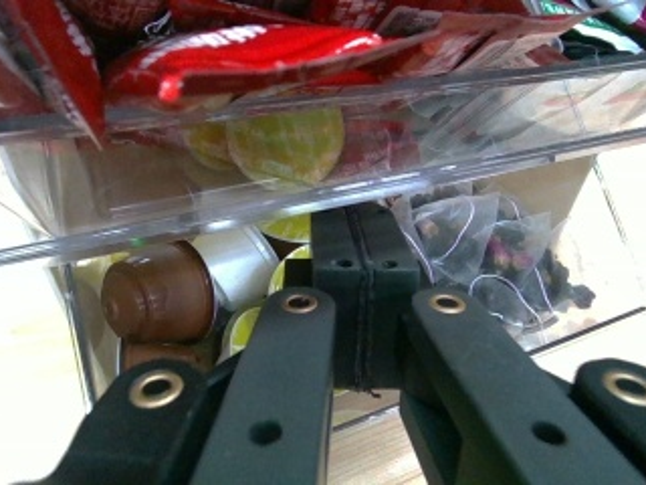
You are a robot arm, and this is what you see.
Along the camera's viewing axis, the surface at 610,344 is 30cm out.
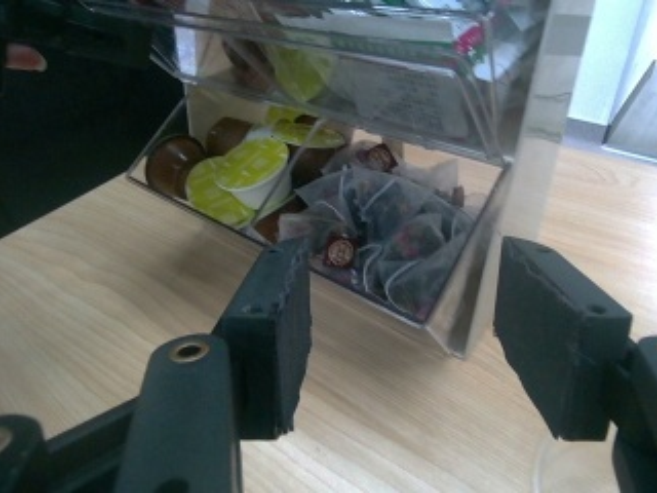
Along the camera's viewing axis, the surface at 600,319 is 7cm out.
